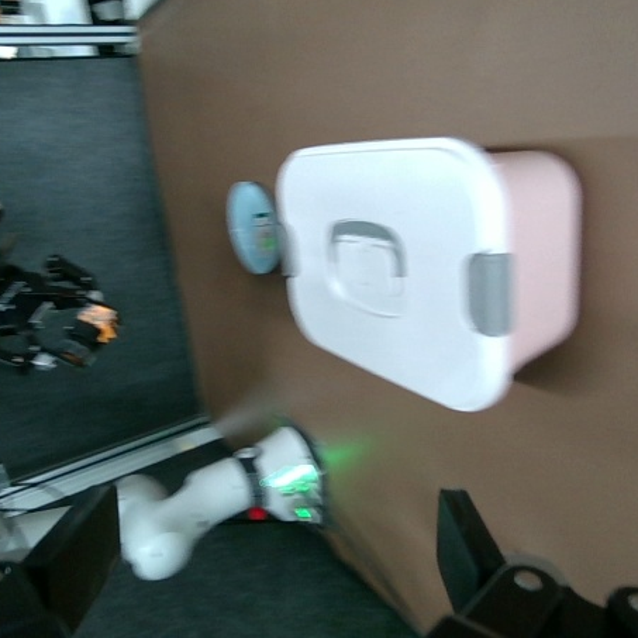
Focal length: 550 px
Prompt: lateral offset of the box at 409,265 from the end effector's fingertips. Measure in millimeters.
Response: Right: 94 mm.

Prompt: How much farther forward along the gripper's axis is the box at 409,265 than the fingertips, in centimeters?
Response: ~33.6 cm.

